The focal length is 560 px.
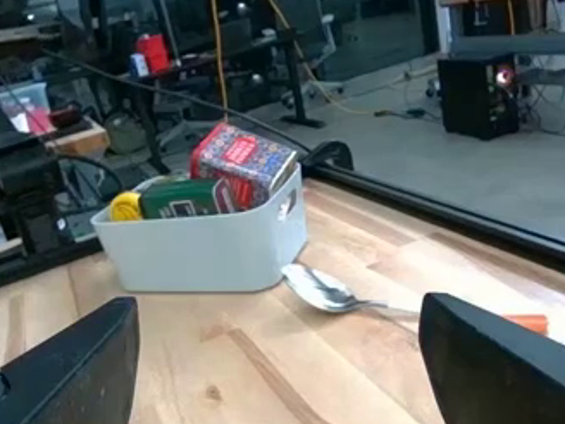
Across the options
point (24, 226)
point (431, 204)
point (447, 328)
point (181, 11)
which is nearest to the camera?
point (447, 328)

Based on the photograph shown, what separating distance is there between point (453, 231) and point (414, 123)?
402.0cm

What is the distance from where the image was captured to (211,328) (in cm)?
47.8

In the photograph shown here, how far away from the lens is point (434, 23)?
17.692ft

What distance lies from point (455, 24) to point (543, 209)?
167.0 centimetres

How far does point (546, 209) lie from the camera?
260.7 cm

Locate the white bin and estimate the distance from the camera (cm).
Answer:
(200, 247), 51.4 cm

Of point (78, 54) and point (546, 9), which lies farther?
point (546, 9)

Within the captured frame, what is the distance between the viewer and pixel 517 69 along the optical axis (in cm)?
346.5

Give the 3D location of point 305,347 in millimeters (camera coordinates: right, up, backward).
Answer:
(17, -103, -427)

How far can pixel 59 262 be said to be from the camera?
690mm

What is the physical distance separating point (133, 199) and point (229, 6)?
444.6 centimetres

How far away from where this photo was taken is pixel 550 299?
41.7 centimetres

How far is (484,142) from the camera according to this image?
11.889 ft

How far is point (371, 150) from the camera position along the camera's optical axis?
4.00 meters

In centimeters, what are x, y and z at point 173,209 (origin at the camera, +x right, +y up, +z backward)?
(-10.4, 0.2, -52.3)

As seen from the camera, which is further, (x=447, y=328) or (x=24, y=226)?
(x=24, y=226)

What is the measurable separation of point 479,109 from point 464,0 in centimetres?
66.2
